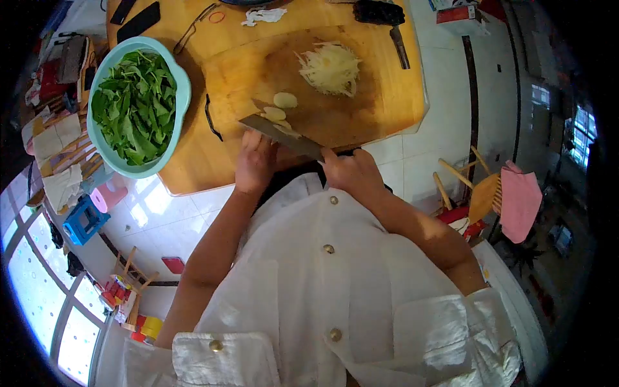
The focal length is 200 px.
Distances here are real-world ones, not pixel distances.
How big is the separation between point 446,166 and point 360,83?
1.48 metres

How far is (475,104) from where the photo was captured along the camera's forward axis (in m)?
1.10

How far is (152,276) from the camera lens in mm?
1598

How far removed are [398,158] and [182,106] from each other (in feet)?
4.52

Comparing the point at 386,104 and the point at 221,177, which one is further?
the point at 221,177

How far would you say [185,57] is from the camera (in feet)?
1.03

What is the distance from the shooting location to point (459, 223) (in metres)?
1.01

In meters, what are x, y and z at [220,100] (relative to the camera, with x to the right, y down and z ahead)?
(-0.173, -0.191, 0.373)

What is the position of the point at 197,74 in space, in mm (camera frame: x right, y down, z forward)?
(-226, -250, 337)

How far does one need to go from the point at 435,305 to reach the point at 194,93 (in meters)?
0.54

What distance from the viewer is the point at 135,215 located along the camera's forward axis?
6.976 ft

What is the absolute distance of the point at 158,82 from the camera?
0.888 ft

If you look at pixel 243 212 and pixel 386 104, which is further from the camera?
pixel 386 104

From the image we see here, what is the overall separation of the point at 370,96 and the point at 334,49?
134 millimetres

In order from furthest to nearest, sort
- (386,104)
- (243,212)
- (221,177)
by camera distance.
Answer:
1. (221,177)
2. (386,104)
3. (243,212)

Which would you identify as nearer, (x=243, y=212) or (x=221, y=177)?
(x=243, y=212)

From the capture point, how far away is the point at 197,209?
135.0 cm

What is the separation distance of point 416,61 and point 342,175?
39.5cm

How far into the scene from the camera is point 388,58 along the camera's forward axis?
35.6 cm

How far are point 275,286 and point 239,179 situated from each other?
0.780 feet

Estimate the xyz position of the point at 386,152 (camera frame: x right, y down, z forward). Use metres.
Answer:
(0.617, -0.261, 1.306)

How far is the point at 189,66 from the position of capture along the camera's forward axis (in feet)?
1.07

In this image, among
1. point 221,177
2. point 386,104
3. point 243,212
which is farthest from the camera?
point 221,177
